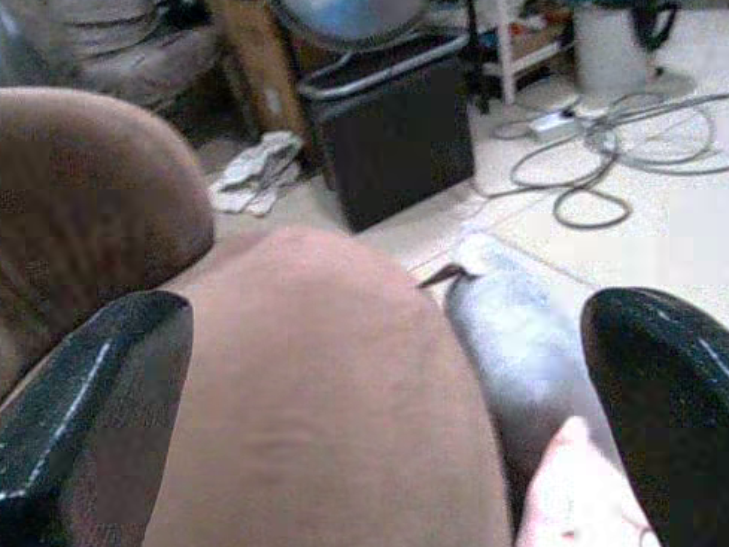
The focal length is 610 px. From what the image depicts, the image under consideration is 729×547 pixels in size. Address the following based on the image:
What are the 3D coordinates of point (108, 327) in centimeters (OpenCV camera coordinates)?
(-3.4, 0.7, 8.1)

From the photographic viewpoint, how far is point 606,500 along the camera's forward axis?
18.04 inches

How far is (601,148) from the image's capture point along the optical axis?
1551 mm

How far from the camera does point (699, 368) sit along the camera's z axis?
7.5 cm

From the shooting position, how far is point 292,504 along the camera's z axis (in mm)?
433

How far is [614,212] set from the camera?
1323 millimetres

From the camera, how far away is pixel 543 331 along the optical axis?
1.898 ft

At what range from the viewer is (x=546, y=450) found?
52.1cm

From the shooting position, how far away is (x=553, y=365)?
0.548 meters

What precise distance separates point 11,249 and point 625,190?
1.214m

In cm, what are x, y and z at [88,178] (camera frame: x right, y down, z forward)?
(-33.3, -11.5, 72.4)

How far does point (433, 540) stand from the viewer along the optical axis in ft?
1.354

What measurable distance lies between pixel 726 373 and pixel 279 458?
0.424 m

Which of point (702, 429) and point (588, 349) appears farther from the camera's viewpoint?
point (588, 349)

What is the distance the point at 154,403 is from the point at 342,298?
54.8 cm

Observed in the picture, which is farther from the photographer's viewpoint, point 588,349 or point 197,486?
point 197,486

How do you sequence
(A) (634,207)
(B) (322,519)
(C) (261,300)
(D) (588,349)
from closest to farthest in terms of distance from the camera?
(D) (588,349) → (B) (322,519) → (C) (261,300) → (A) (634,207)

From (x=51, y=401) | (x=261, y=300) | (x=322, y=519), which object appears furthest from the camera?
(x=261, y=300)

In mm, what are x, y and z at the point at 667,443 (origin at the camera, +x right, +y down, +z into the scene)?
(39, 22, 83)

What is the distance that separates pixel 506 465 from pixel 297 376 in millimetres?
199

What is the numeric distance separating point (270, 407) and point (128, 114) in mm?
461

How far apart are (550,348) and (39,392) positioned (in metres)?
0.539

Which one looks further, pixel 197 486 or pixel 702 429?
pixel 197 486
